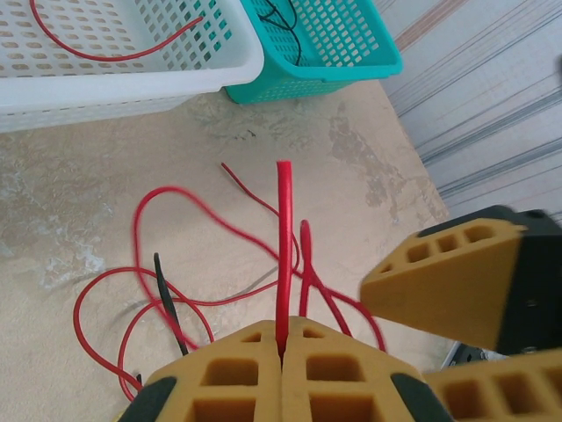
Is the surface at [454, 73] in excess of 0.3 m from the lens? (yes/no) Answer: Yes.
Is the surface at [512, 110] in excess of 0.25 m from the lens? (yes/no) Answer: Yes.
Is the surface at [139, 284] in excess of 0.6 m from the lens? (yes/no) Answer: No.
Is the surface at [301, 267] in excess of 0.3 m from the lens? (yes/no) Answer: Yes.
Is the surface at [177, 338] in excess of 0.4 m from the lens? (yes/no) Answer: No.
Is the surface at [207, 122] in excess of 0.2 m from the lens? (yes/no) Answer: Yes.
